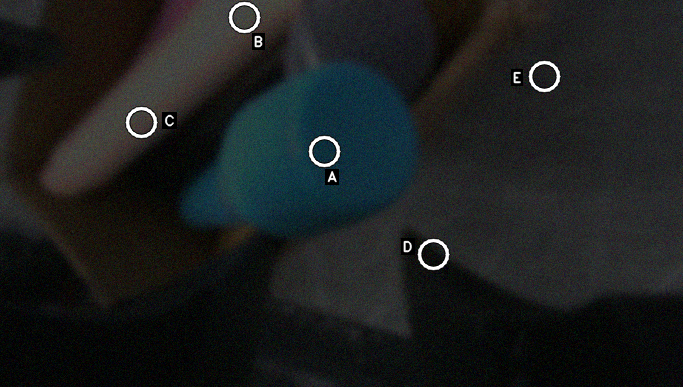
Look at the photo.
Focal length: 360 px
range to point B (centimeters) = 15
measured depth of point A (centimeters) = 9
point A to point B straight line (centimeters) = 9
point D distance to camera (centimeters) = 11
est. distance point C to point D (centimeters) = 16
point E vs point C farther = point E
